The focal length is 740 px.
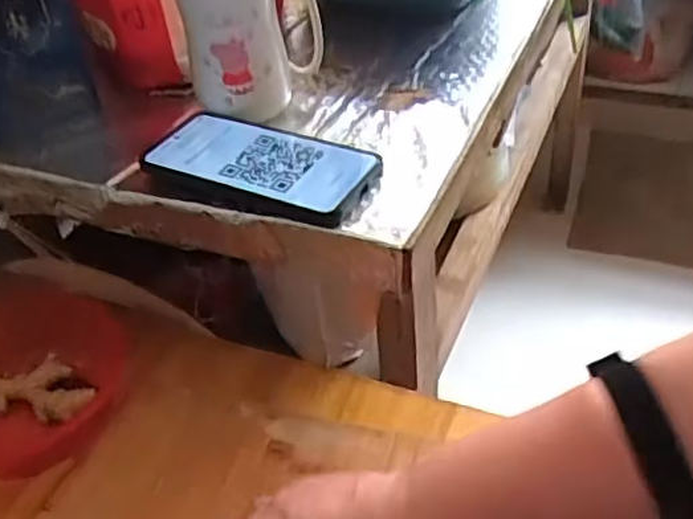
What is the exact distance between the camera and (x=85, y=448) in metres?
0.598

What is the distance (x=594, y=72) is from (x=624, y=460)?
184.5cm

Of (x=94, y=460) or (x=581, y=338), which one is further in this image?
(x=581, y=338)

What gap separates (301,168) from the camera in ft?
1.683

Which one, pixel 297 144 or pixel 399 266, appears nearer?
pixel 399 266

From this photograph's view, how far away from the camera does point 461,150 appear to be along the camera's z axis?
53.3cm

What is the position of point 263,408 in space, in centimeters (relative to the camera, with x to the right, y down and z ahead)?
(-6.8, 12.2, 60.6)

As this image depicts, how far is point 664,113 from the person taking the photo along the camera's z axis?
6.580ft

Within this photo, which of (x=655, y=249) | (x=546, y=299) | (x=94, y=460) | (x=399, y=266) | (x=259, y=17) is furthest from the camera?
(x=655, y=249)

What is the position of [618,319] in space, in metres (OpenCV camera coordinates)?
(0.539, 0.119, 1.461)

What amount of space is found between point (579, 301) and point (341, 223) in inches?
43.23

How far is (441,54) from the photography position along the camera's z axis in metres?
0.664

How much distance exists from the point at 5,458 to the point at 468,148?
0.444 meters

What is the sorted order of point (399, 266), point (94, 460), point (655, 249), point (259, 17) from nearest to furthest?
point (399, 266) → point (259, 17) → point (94, 460) → point (655, 249)

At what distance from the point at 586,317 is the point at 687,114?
0.884 metres

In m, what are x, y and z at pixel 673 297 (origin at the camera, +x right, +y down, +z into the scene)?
(0.662, 0.076, 1.489)

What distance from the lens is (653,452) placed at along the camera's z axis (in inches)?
14.14

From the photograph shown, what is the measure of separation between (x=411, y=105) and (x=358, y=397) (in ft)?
0.799

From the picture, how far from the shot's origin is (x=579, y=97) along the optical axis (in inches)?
75.59

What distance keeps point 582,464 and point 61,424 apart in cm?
43.7

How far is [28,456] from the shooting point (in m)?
0.601

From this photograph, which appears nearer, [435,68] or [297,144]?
[297,144]

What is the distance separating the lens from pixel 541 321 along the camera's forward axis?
1.437m
